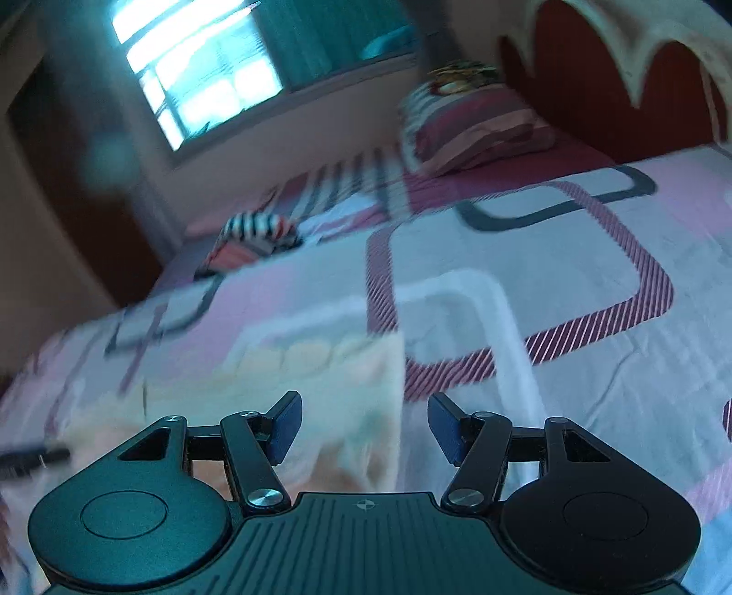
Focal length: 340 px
<question>How far is it from the spot at (617, 310) over to the spot at (168, 167), in centimetres? Just the number.</question>
<answer>227.1</answer>
<question>From this vantage point, how far off is the spot at (168, 167), in centimetres? Just the number.</question>
<answer>171.6</answer>
<question>Based on this photo, what's the distance between the spot at (366, 291) and the spot at (641, 241), in centimetres? Just the number.</question>
<answer>25.9</answer>
<question>Which one is less deep in the scene, the spot at (366, 291) or the spot at (78, 271)?</question>
<answer>spot at (366, 291)</answer>
<question>What's the as-the-crow-flies distance from the spot at (216, 160) to the spot at (78, 271), in centimetres? Just the number.</question>
<answer>165.7</answer>
<question>Please verify whether the lens is less than 50cm from the spot at (617, 310).</question>
<answer>Yep.</answer>
<question>How far away from the viewer does the spot at (216, 160) sit, in centimetres? Just the number.</question>
<answer>170.2</answer>
